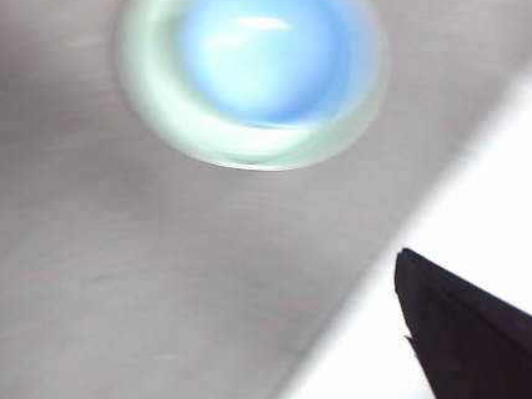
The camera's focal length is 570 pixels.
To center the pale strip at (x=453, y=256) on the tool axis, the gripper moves 215 mm right and 187 mm down.
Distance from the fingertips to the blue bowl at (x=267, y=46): 384 mm.
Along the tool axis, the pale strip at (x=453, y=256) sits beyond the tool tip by 294 mm.
